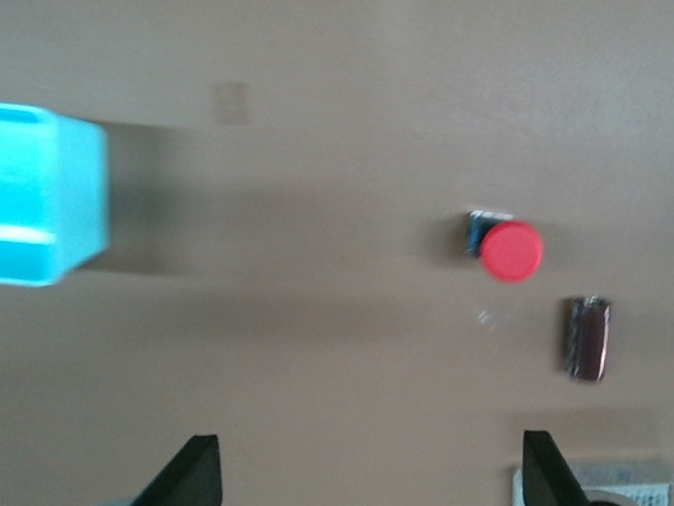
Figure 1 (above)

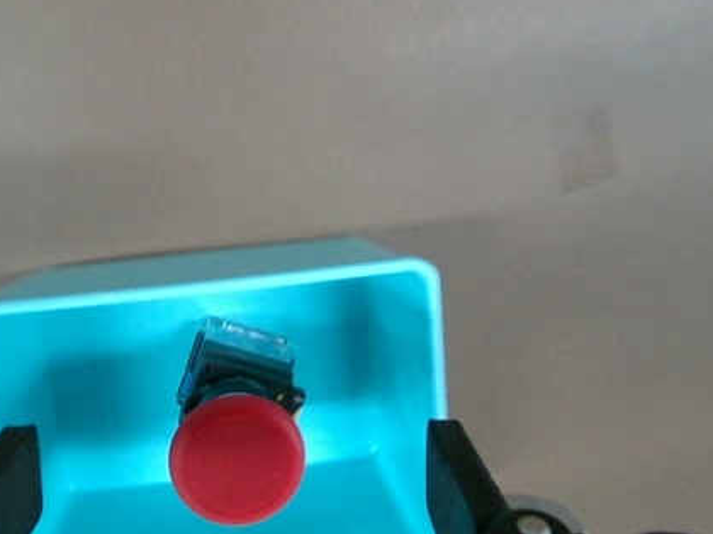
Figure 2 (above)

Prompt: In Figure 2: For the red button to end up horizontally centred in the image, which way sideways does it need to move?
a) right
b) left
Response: a

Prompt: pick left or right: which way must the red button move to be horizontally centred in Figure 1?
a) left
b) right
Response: a

